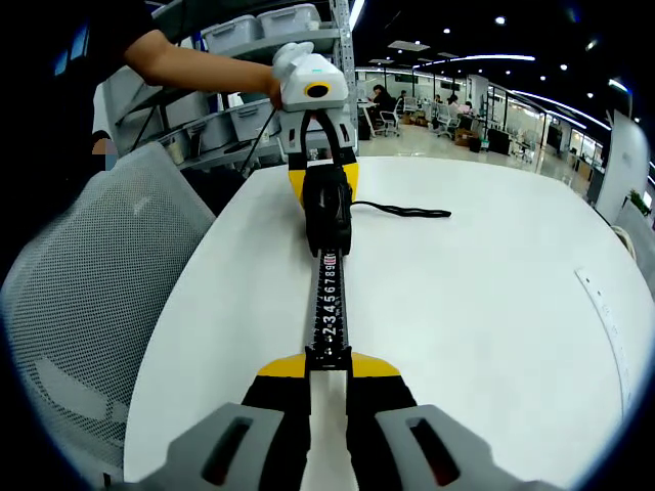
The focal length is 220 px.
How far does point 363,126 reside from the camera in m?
3.77

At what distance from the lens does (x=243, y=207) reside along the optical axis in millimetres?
360

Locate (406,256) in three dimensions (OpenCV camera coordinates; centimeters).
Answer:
(8.4, 0.4, 23.0)

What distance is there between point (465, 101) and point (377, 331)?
681.1cm

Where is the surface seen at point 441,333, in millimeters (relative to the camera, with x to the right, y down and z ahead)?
(92, 68, 156)

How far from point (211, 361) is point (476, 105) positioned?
6.49 metres

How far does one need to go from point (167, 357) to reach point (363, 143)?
13.606 ft

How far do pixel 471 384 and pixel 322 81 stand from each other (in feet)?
1.03

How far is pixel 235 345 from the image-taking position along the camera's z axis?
16.4cm

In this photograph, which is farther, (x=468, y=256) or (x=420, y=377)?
(x=468, y=256)

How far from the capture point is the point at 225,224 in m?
0.32

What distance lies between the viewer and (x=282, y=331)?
173 mm

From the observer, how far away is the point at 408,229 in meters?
0.27

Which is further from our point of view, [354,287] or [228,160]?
[228,160]

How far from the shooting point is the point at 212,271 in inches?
9.36

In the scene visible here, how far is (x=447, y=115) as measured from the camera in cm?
372.7

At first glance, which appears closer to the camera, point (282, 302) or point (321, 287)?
point (321, 287)

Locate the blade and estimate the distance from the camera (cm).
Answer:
(328,308), 14.9 cm
